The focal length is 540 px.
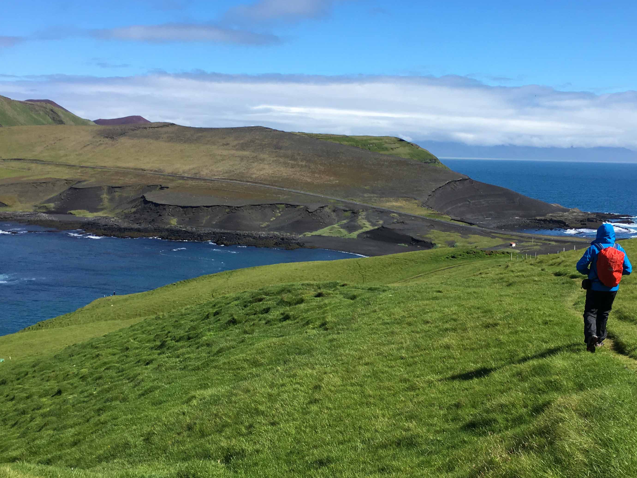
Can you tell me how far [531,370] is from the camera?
567 inches

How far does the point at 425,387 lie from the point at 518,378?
9.47ft

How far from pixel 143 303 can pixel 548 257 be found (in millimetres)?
39409

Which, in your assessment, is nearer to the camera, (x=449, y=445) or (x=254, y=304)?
(x=449, y=445)

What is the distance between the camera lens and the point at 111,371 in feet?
93.9

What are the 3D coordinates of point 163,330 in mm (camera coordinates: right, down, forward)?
(-9568, 5761, 34140)

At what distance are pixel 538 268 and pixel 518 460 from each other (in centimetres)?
2972

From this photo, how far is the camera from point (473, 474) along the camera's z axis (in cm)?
928

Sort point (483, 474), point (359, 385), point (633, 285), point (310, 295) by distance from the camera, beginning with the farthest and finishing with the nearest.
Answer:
point (310, 295), point (633, 285), point (359, 385), point (483, 474)

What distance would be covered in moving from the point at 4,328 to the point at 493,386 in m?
69.1

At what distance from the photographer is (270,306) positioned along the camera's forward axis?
32.9 m

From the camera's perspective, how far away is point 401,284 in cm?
4471

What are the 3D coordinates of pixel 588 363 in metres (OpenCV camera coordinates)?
(7.22, 3.34, 13.99)

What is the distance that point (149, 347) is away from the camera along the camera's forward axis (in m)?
31.4

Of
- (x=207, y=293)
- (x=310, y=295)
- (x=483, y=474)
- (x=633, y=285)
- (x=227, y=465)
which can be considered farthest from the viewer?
(x=207, y=293)

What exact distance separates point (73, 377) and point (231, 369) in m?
11.6

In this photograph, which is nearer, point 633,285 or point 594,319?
point 594,319

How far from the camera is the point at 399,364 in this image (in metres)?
18.7

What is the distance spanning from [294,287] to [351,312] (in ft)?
27.3

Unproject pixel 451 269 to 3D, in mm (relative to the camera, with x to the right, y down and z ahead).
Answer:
(12892, 2981, 51735)

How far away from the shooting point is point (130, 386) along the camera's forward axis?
25.0 metres

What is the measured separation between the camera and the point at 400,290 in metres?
33.0

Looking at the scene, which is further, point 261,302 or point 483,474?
point 261,302
